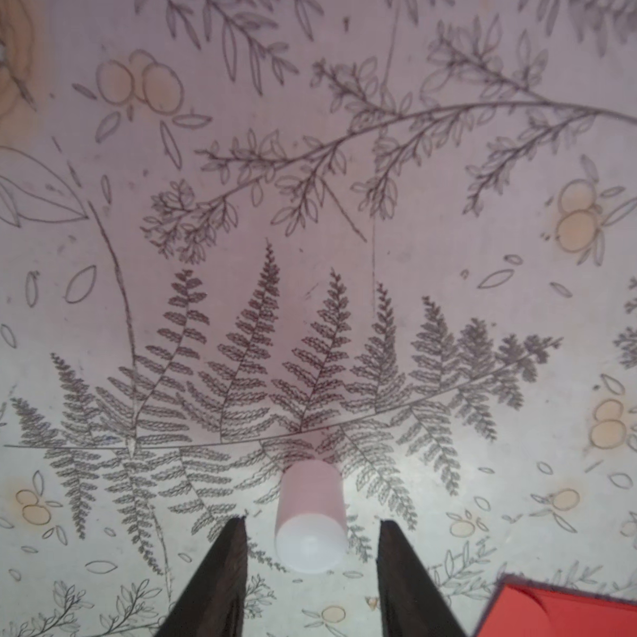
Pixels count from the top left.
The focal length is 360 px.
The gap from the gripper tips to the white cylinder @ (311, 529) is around 0.3 centimeters.
